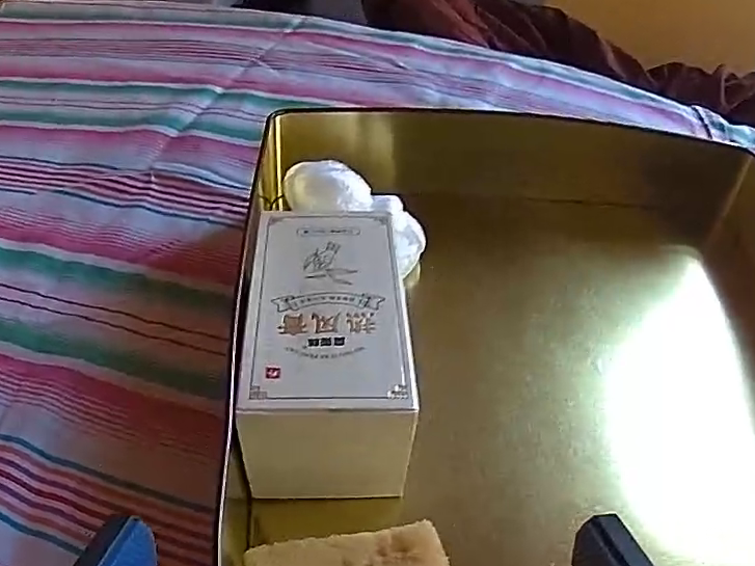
in this photo, which way does the gold tray at 638,332 have to slide to end up at the white box at 326,374: right or left?
Left.

Based on the image, is the white box at 326,374 less than 3.1 cm across? Return a boolean.
False

camera-relative depth of the gold tray at 638,332 versus the white box at 326,374: farther or closer?
Farther.

